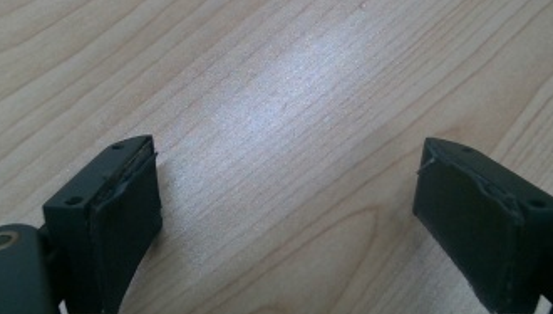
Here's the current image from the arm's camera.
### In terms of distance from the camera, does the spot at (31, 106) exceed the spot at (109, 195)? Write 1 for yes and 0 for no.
1

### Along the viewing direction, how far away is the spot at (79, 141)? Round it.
0.10 m

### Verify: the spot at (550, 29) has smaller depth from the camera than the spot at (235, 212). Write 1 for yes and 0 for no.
0

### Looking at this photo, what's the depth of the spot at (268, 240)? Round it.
0.10 m

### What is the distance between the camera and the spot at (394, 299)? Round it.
0.10 m

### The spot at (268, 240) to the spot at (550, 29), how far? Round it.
0.13 m

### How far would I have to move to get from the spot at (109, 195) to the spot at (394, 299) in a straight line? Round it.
0.08 m

